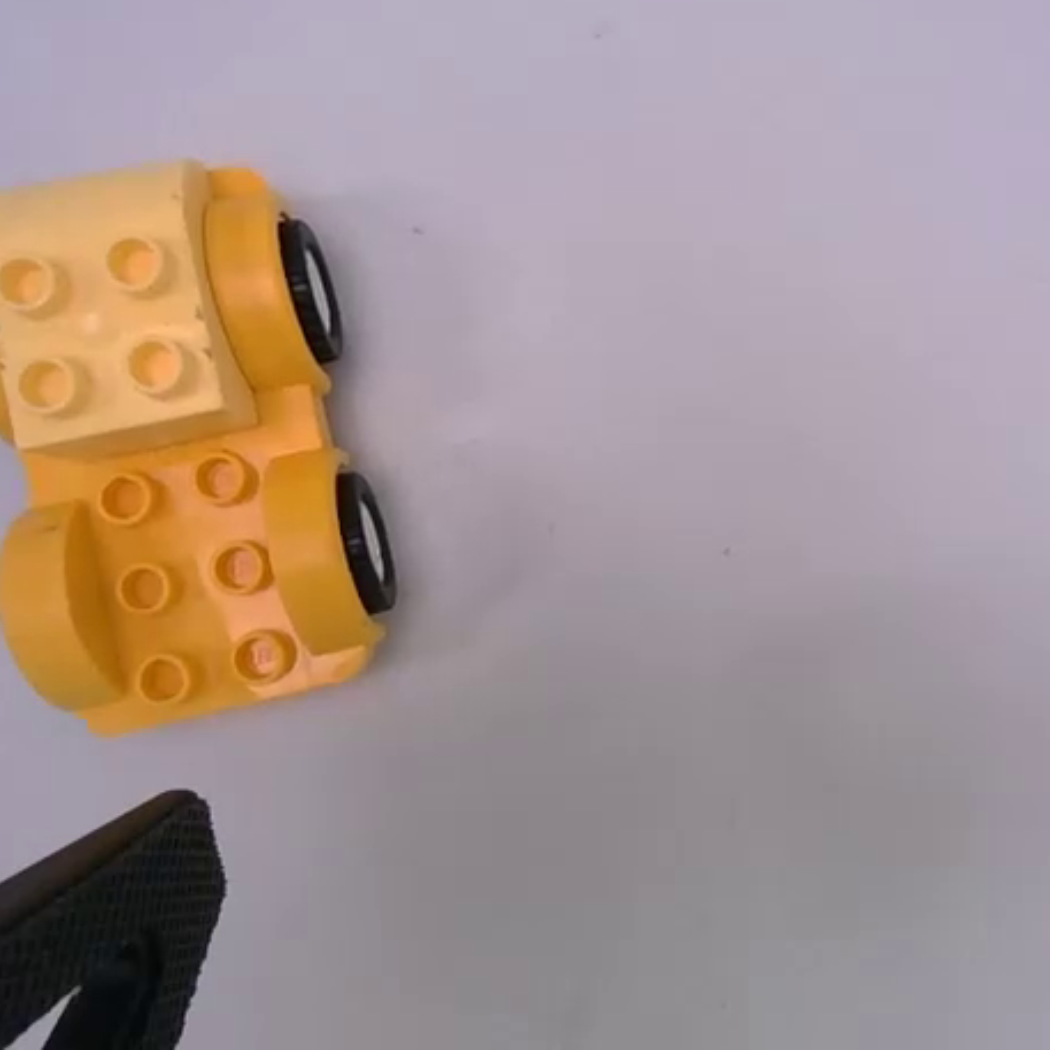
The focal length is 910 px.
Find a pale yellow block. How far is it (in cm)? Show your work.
Pixel: (120, 366)
Endpoints: (87, 177), (140, 450)
Size in pixels = sqrt((140 - 87)^2 + (450 - 177)^2) = 278 px
Real size ≈ 4.5 cm
Depth = focal length * real size / size in pixels = 910 * 4.5 / 278 = 14.7 cm
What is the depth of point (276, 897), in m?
0.174
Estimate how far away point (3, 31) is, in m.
0.177
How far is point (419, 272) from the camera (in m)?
0.183
